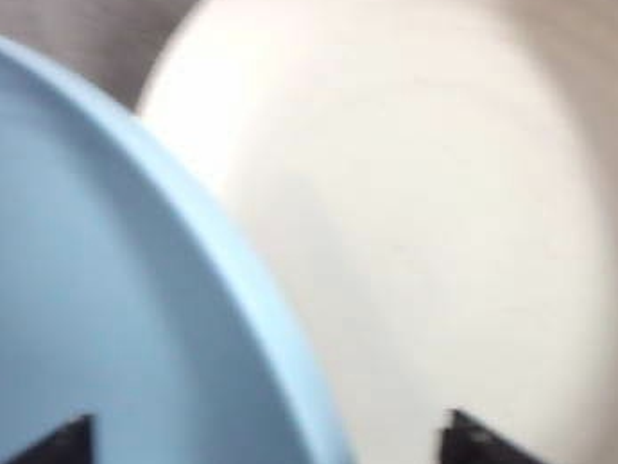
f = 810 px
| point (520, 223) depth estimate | 8.6 in. |
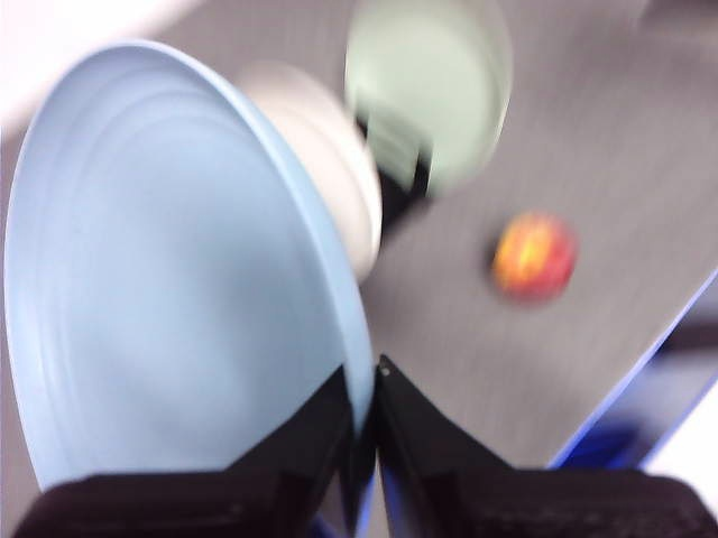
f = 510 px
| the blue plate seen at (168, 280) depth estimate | 7.4 in. |
